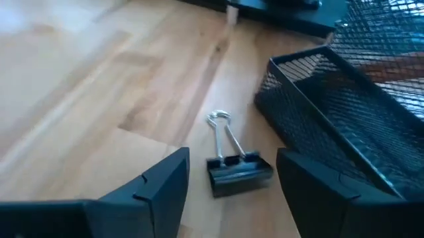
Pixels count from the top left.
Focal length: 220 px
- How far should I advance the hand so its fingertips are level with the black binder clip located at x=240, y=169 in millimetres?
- 6mm
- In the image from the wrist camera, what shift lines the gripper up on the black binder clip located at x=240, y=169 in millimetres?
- right by 3mm and down by 13mm
